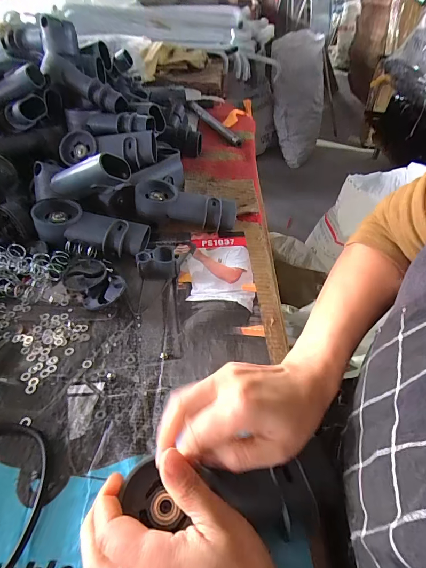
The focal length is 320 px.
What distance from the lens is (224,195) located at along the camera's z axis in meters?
0.622

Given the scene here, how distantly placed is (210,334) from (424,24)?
2.709 meters

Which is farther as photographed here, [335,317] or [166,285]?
[166,285]

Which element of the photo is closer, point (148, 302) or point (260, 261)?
point (148, 302)

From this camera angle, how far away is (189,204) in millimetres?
516

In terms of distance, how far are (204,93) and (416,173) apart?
71.9 cm

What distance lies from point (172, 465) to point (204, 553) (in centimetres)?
4.8

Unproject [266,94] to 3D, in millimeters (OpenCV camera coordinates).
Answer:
(365, -1288, 2184)

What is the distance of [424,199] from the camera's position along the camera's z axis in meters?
0.258

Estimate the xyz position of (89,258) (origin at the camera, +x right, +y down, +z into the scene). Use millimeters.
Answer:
(-170, -35, 441)

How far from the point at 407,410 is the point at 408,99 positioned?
2.574 m

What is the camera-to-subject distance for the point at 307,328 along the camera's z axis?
0.976ft

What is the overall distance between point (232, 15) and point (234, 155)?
107.1 centimetres

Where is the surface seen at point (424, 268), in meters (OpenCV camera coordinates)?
(0.147, -0.011, 0.224)

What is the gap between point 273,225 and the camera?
2000mm

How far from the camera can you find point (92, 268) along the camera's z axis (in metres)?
0.437

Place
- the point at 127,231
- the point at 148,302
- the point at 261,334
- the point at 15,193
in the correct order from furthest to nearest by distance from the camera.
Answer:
the point at 15,193
the point at 127,231
the point at 148,302
the point at 261,334

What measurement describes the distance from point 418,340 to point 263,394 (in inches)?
4.07

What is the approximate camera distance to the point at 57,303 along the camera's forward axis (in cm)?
41.3

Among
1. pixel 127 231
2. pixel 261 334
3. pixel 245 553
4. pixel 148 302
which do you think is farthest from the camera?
pixel 127 231

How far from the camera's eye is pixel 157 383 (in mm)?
346

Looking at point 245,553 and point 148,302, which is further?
point 148,302

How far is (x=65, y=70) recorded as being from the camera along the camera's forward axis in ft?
1.914
